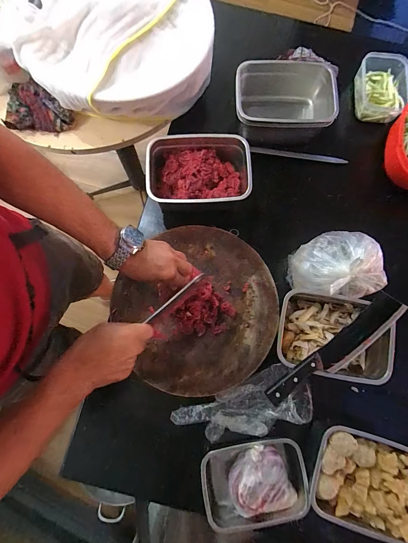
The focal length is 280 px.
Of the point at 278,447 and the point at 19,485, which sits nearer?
the point at 278,447

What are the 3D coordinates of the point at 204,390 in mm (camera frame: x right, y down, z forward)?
(1, 229, 532)

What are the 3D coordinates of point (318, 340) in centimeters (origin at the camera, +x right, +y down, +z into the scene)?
(22.6, 13.6, 54.5)

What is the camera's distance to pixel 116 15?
0.507 metres

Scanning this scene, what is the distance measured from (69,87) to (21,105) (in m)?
0.182

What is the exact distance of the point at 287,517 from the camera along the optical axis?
1.567ft

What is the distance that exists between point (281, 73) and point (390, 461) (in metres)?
0.790

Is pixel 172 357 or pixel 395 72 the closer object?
pixel 172 357

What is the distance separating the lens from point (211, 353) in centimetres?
55.2

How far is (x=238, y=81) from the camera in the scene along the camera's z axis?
584 millimetres

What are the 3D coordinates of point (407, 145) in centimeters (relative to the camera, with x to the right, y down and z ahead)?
(42.1, -26.2, 57.5)

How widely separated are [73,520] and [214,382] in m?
1.005

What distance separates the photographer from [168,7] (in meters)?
0.536

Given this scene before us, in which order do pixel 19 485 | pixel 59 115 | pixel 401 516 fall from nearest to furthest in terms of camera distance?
pixel 401 516, pixel 59 115, pixel 19 485

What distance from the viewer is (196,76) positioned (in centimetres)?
56.8

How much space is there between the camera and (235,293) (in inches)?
22.49

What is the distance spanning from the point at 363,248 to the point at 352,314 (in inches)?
5.06

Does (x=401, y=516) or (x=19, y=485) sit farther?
(x=19, y=485)

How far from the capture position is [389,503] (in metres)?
0.455

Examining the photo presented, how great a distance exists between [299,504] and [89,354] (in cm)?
45.3

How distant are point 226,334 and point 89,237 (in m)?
0.313

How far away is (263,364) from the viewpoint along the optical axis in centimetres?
57.1

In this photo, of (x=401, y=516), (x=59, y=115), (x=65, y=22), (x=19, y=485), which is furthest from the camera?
(x=19, y=485)
